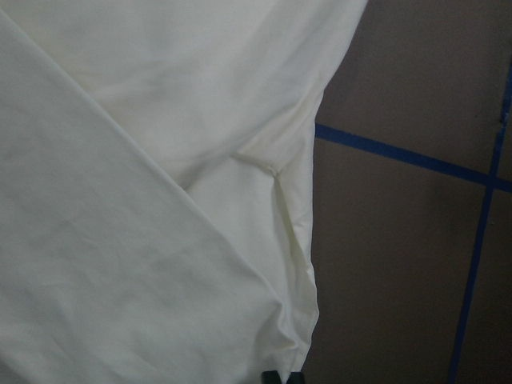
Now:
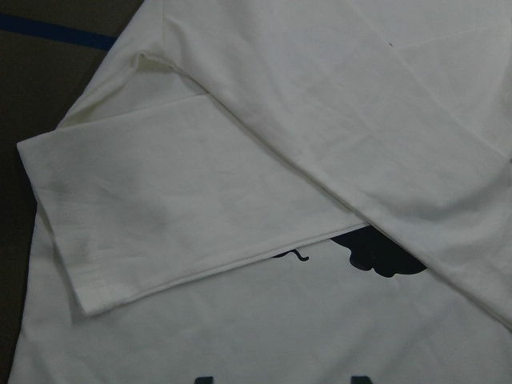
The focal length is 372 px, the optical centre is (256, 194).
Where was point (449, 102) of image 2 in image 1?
[130, 54]
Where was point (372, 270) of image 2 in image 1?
out of view
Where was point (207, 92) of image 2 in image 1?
out of view
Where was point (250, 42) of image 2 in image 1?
out of view
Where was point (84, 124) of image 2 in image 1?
out of view
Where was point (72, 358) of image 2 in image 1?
out of view
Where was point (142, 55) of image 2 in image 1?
out of view
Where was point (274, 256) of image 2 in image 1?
out of view
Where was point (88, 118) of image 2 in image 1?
out of view
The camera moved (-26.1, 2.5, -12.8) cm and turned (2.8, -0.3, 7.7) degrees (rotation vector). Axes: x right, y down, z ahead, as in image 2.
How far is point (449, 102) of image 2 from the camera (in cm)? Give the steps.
Same point in image 1: (130, 54)
Lens distortion: small
Without the rotation = (130, 54) rotated by (-2.8, 0.3, -7.7) degrees = (118, 92)
Shift in x = 118 - 449 = -331 px
Pixels from centre = 118 - 256 = -138 px
Depth = (focal length * move right - pixels from centre * move ahead) / shift = (372 * (-26.1) - (-138) * (-12.8)) / (-331) = (-9709.2 - 1766.4) / (-331) = -11475.6 / (-331) = 34.7 cm
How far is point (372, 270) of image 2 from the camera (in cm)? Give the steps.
Same point in image 1: out of view, so can't triangulate
Estimated depth ≈ 31.2 cm
